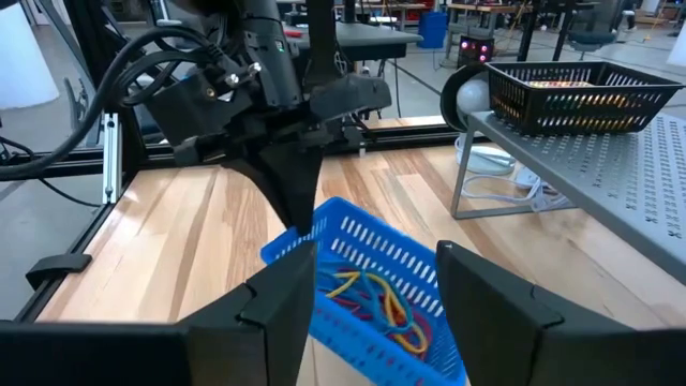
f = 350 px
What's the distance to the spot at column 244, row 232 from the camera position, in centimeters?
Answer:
47.6 cm
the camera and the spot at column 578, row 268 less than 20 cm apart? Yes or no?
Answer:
no
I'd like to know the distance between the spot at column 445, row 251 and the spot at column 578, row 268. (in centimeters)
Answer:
41.0 cm
